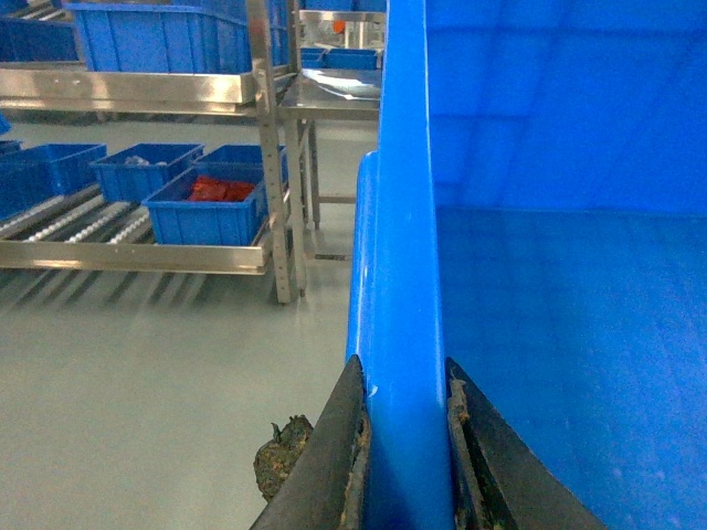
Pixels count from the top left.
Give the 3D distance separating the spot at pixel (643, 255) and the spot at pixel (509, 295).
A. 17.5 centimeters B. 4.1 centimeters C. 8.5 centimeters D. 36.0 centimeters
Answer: C
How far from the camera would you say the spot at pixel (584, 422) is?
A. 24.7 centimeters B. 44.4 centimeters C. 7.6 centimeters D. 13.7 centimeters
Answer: A
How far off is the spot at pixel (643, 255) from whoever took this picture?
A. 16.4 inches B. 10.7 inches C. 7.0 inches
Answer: B
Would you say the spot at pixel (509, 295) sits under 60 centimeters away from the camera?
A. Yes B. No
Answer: A
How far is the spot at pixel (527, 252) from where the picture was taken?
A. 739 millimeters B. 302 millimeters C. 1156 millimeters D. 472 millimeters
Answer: B
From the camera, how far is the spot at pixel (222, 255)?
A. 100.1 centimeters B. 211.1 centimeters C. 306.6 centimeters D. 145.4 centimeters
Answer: D
